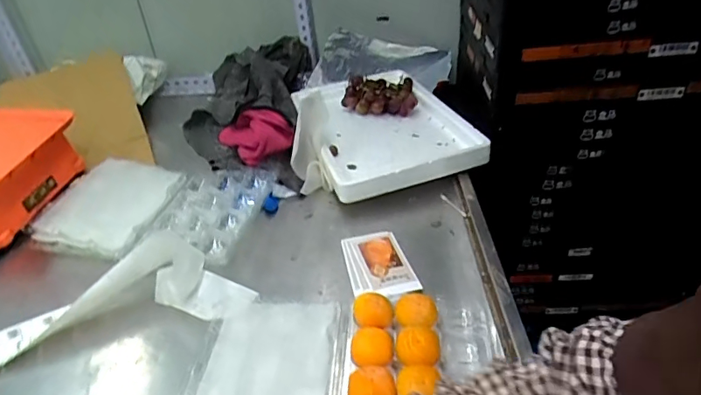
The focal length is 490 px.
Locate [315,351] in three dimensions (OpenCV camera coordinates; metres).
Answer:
(-0.041, 0.184, 0.586)

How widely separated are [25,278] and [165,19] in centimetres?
65.7

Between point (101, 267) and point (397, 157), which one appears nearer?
point (101, 267)

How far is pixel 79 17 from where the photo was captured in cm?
112.7

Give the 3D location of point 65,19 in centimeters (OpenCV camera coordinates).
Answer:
(-65.3, -40.8, 112.6)

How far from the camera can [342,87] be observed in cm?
102.2

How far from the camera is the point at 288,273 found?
0.72 m

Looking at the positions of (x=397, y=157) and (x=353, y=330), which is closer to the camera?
(x=353, y=330)

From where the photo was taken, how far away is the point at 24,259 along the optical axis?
76.1 cm

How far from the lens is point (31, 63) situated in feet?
3.78

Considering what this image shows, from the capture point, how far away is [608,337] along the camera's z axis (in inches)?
12.70

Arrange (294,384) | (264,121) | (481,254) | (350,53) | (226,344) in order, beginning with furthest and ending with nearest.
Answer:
1. (350,53)
2. (264,121)
3. (481,254)
4. (226,344)
5. (294,384)

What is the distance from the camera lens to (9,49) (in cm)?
111.9

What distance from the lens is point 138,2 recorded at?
3.585 feet

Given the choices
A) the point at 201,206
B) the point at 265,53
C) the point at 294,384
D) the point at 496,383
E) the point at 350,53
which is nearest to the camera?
the point at 496,383

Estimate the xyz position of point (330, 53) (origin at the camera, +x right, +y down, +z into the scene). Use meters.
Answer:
(-0.041, -0.299, 1.020)

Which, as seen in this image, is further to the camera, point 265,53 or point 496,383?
point 265,53

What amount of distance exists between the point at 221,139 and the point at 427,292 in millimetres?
486

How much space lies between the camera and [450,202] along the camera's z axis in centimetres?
80.5

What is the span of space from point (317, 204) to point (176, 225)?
0.762 feet

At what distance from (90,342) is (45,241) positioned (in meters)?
0.20

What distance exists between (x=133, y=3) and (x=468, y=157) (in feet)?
2.70

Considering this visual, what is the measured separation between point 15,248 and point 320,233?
0.48 metres
